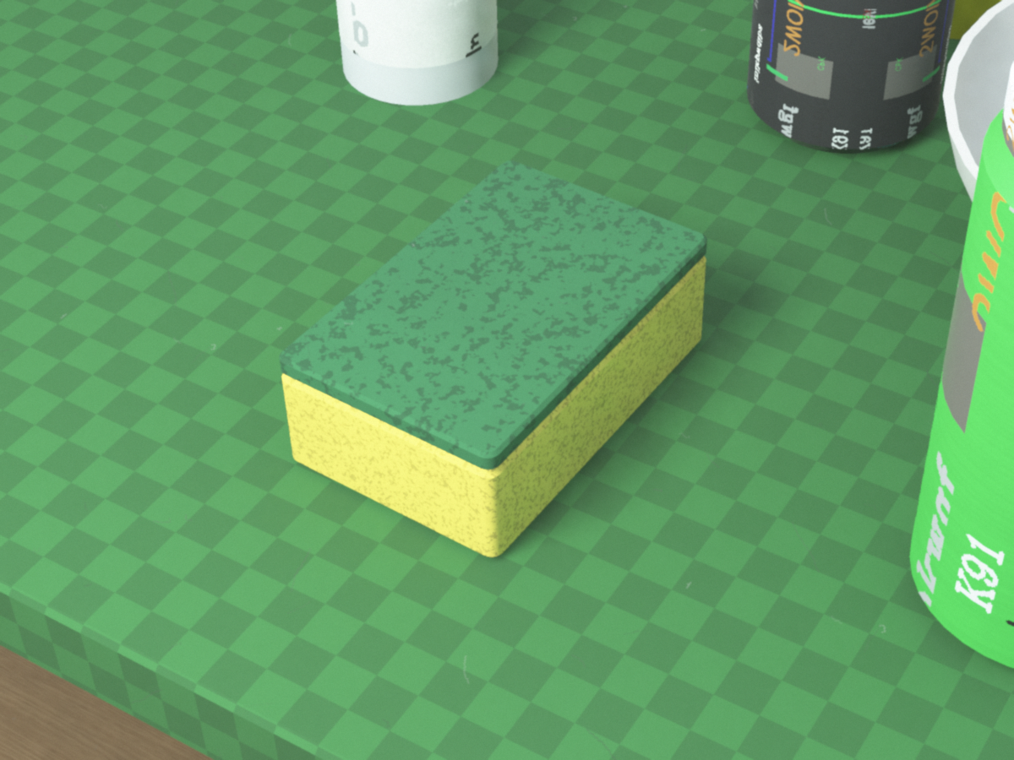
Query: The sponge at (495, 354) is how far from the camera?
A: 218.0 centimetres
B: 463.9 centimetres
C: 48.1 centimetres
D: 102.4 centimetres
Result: C
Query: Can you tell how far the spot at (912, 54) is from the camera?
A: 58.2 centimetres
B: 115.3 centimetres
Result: A
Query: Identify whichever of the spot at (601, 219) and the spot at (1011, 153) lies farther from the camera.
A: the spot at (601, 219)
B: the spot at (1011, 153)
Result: A
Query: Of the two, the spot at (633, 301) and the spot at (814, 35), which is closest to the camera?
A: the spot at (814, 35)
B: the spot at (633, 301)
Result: B
